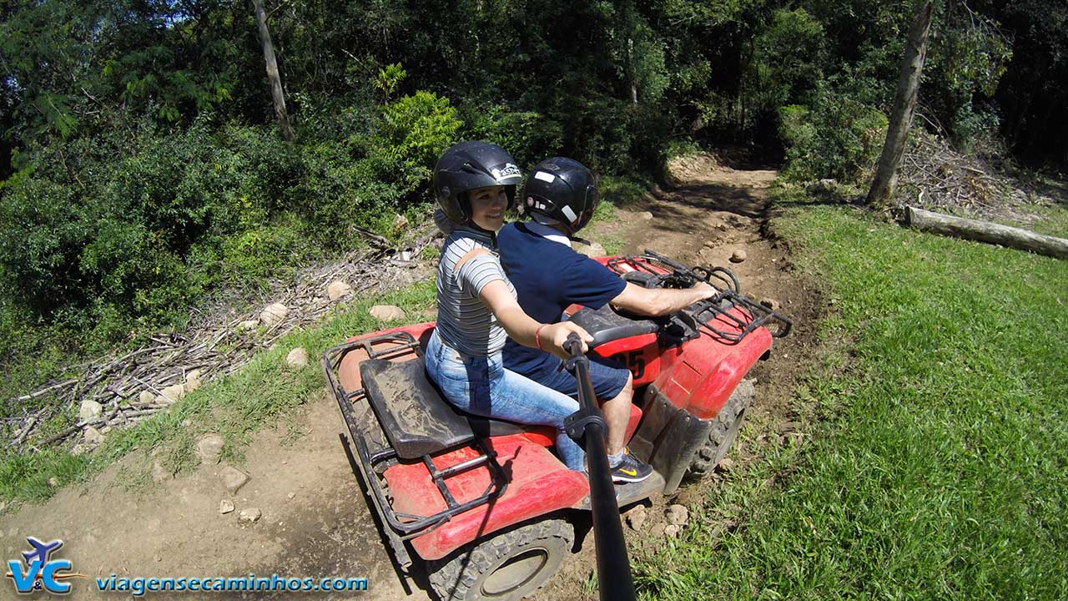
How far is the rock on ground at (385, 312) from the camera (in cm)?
552.3
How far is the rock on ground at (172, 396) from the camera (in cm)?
489.5
